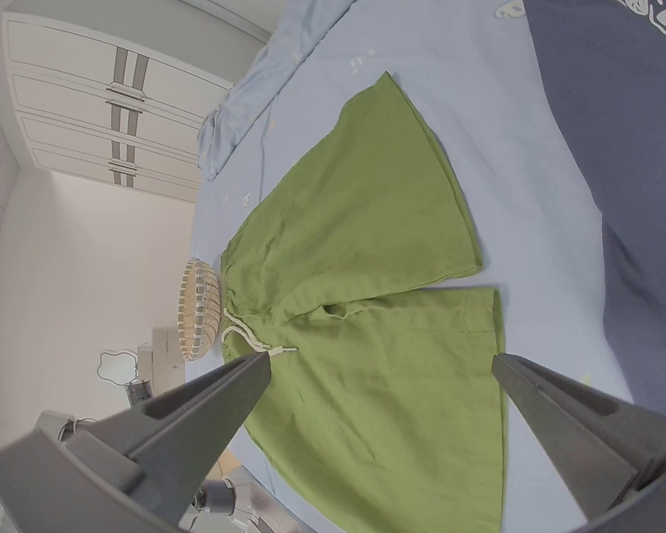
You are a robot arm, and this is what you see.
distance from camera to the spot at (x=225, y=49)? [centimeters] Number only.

101.5

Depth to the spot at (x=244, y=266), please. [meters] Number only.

0.426

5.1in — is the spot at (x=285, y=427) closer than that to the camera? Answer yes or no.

No

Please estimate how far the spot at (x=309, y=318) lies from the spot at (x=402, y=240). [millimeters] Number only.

147

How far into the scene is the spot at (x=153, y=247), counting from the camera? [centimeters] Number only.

236.6

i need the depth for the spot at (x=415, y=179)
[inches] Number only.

7.8

